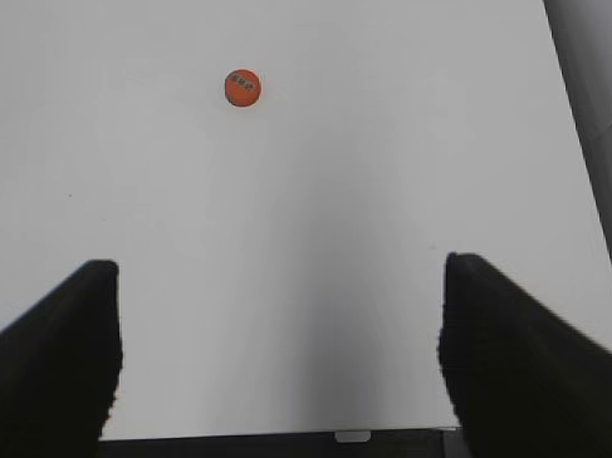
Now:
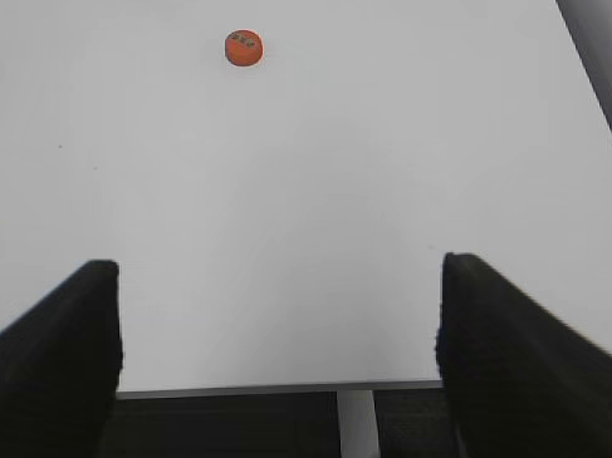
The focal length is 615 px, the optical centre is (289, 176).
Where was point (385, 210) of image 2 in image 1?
[371, 260]
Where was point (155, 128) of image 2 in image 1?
[160, 175]
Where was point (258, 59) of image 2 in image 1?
[256, 99]
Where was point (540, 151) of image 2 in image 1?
[519, 199]
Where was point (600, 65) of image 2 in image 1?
[587, 99]
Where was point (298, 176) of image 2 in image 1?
[293, 225]
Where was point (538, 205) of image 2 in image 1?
[512, 255]
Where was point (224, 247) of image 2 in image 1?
[225, 298]
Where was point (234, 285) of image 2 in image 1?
[233, 335]
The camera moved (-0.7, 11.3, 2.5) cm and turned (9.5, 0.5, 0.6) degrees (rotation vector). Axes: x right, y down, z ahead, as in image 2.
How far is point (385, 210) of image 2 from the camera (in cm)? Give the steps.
In image 1: (371, 260)
Lens distortion: small
Without the rotation = (371, 260) rotated by (-9.5, -0.5, -0.6) degrees = (370, 366)
Disparity in y = 366 - 210 = 156 px
Pixels from centre = 366 - 176 = 190 px
Depth = (focal length * move down - pixels from centre * move ahead) / disparity = (615 * 11.3 - 190 * 2.5) / 156 = (6949.5 - 475) / 156 = 6474.5 / 156 = 41.5 cm
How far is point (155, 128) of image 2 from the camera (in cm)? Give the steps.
In image 1: (160, 175)
Lens distortion: small
Without the rotation = (160, 175) rotated by (-9.5, -0.5, -0.6) degrees = (153, 279)
Disparity in y = 279 - 128 = 151 px
Pixels from centre = 279 - 176 = 103 px
Depth = (focal length * move down - pixels from centre * move ahead) / disparity = (615 * 11.3 - 103 * 2.5) / 151 = (6949.5 - 257.5) / 151 = 6692 / 151 = 44.3 cm
